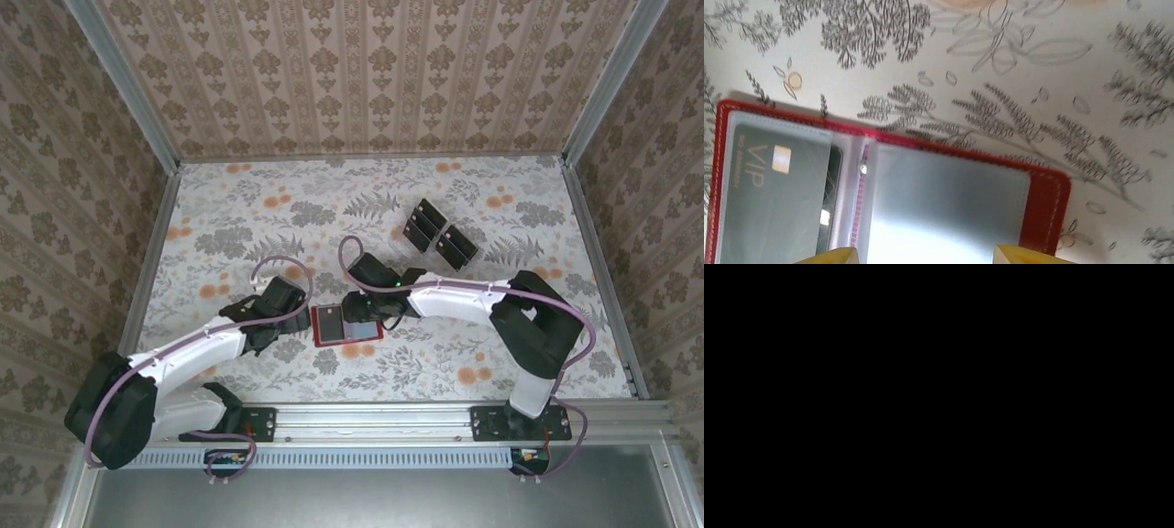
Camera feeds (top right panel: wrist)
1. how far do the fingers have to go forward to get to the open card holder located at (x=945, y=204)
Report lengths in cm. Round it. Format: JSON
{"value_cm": 4}
